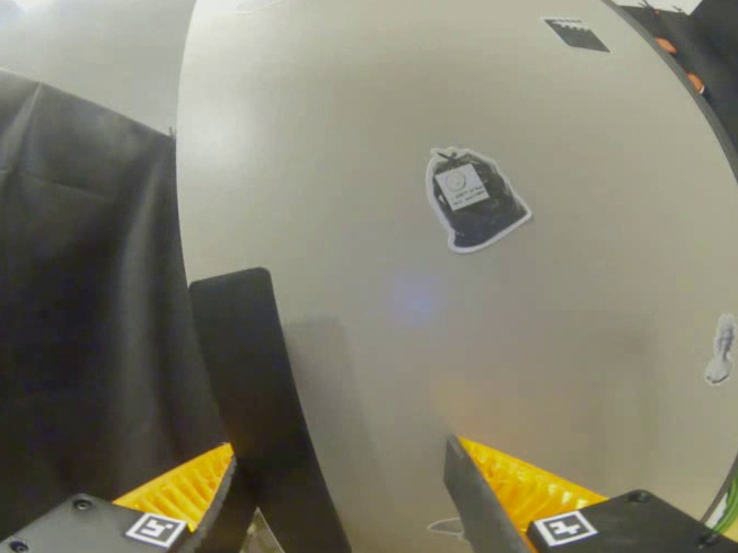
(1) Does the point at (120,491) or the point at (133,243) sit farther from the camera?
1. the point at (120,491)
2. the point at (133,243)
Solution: 2
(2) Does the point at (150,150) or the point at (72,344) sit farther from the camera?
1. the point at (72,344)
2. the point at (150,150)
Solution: 2
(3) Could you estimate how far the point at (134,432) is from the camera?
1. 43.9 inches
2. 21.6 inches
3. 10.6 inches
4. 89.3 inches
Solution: 2
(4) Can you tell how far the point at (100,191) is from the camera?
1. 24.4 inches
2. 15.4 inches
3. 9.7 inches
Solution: 1
